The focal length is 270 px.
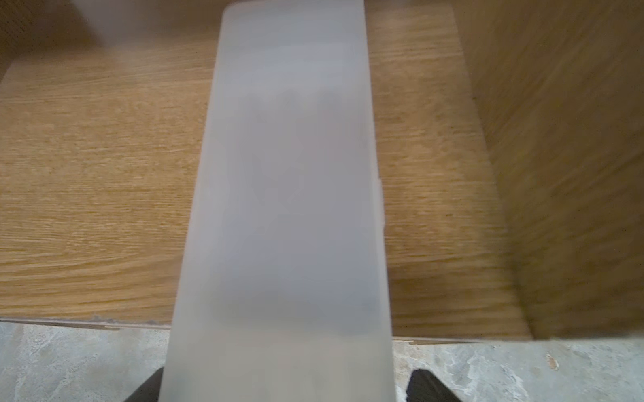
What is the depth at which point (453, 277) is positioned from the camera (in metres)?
0.10

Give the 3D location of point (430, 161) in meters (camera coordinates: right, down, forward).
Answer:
(0.046, -0.015, 0.124)

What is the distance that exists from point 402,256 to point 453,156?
0.156ft

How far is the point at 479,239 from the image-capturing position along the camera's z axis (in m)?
0.11

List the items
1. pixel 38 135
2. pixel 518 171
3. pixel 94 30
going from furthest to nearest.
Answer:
pixel 94 30, pixel 38 135, pixel 518 171

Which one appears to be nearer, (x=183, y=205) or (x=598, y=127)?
(x=598, y=127)

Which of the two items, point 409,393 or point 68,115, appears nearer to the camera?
point 409,393

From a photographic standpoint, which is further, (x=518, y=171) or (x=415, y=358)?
(x=415, y=358)

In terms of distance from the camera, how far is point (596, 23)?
0.08m

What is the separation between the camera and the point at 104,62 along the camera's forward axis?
0.18m

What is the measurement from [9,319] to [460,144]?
0.23 m

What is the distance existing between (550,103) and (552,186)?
0.91 inches

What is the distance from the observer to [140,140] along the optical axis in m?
0.15

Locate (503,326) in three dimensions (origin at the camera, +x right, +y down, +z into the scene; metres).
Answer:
(0.061, 0.040, 0.097)

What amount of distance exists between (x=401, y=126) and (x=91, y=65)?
0.21 metres

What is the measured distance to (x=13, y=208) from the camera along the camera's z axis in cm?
14.2

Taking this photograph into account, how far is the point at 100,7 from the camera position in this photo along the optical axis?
0.676 feet

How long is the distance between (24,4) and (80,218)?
18.6 cm

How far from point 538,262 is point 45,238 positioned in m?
0.22

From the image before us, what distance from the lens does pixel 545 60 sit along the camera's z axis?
9.4cm

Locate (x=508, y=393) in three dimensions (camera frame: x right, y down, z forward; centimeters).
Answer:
(15.5, 15.1, 23.6)

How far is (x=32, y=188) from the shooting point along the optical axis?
0.481 ft

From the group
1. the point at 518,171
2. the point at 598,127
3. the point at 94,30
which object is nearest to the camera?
the point at 598,127
